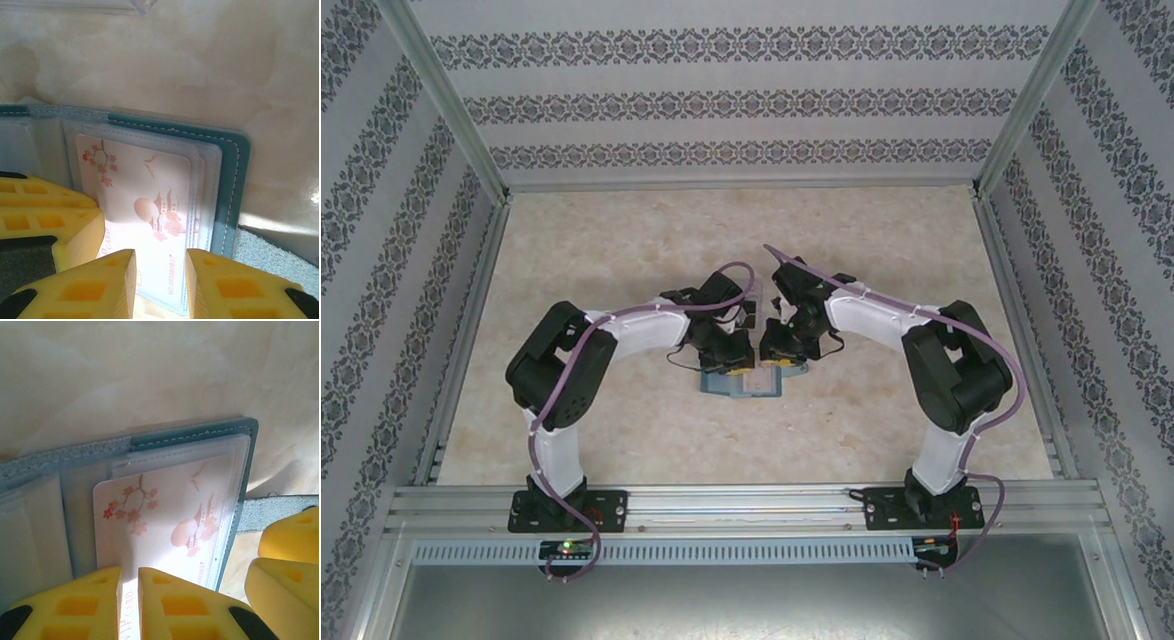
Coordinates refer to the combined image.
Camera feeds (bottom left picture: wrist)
[request] To aim at the blossom-printed credit card @ [165, 514], where should the TCP go, across and up or down?
[reply] right 0.013 m, then up 0.021 m
[request] fingertips to the blossom-printed credit card @ [165, 514], forward component along the tool axis only?
[reply] 0.010 m
